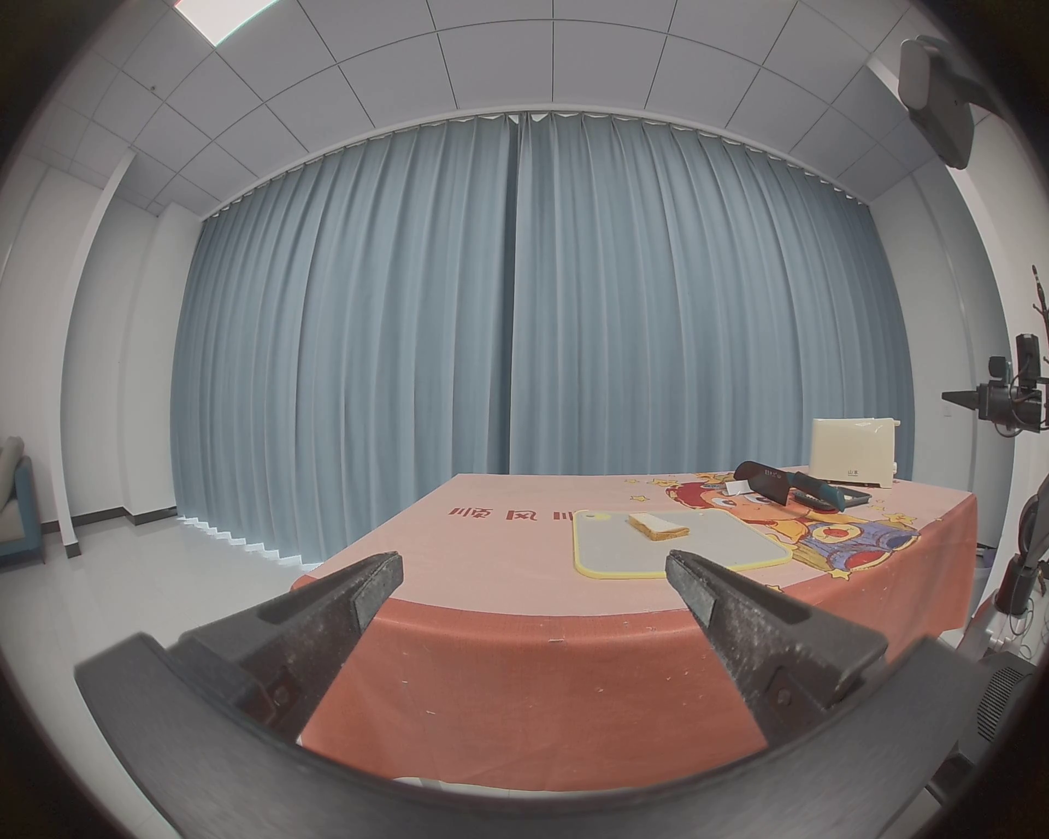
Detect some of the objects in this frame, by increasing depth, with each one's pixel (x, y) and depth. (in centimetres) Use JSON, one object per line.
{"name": "white cutting board", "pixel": [606, 545], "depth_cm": 32.1}
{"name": "bread slice", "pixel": [655, 528], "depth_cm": 33.7}
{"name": "blue curtain", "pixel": [684, 300], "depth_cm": 122.5}
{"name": "blue curtain", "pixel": [342, 349], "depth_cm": 133.3}

